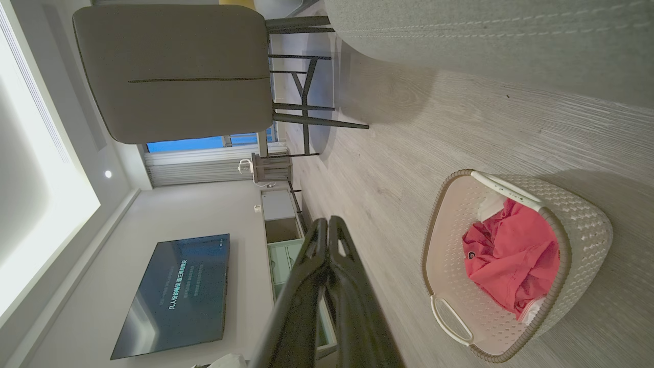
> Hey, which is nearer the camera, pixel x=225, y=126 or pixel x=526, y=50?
pixel x=526, y=50
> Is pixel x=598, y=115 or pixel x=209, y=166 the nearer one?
pixel x=598, y=115
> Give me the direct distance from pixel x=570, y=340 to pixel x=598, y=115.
approximately 36 centimetres
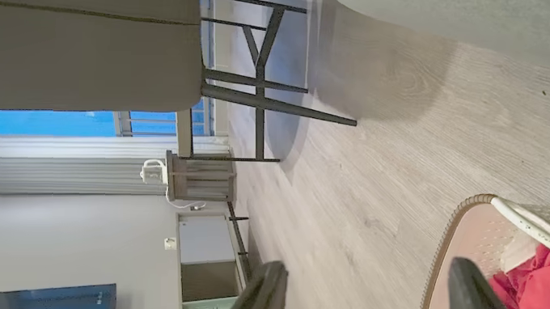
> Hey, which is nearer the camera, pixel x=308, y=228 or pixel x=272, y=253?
pixel x=308, y=228
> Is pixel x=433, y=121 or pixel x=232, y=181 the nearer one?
pixel x=433, y=121
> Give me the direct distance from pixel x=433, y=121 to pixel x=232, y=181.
approximately 307 centimetres
